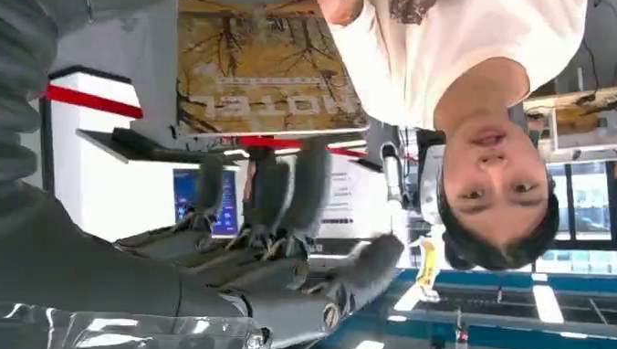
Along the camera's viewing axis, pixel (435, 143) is 1.83 meters out.
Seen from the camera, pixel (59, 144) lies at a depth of 3.27 meters.
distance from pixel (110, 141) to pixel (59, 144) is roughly 2.44 meters
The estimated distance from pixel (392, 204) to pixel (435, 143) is 0.38 meters.
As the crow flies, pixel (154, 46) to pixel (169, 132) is 0.30 meters.
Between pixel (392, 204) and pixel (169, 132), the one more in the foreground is pixel (169, 132).
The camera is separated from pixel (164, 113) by 1.37 meters.
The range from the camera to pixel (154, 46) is 1.36 meters.
